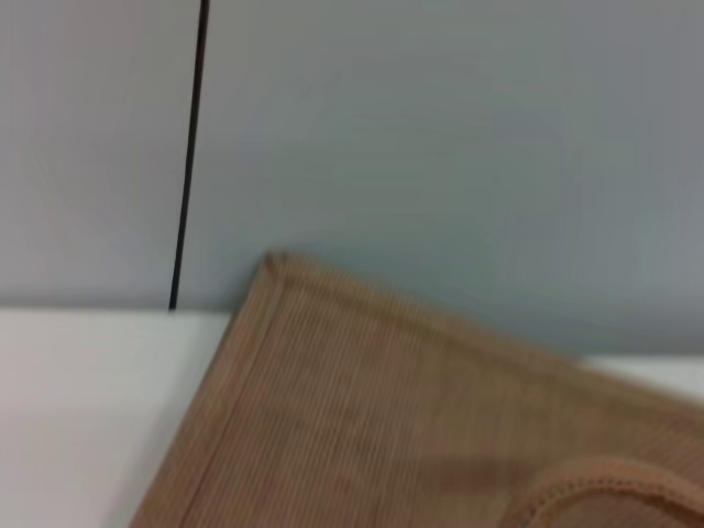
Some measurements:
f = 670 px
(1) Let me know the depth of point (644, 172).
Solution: 11.3 inches
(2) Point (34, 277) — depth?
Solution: 11.6 inches
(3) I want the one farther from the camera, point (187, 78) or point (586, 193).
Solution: point (586, 193)
